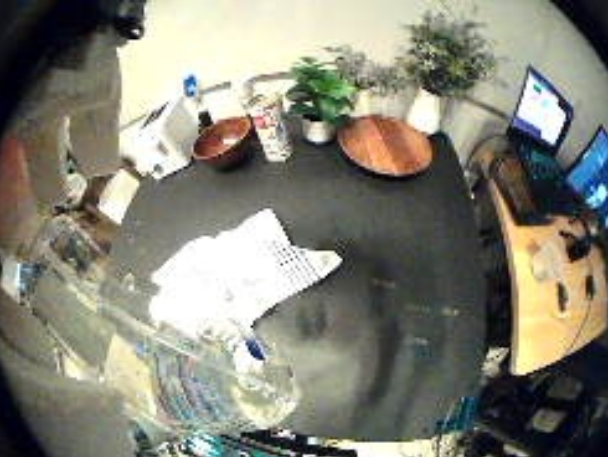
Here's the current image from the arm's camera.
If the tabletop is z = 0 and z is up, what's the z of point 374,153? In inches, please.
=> 1.4 inches
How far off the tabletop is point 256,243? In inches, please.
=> 2.0 inches
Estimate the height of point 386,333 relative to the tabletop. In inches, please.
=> 0.0 inches
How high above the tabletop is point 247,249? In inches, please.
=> 2.0 inches
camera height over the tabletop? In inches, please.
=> 14.0 inches
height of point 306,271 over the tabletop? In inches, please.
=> 1.0 inches
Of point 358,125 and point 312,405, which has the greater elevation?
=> Point 358,125
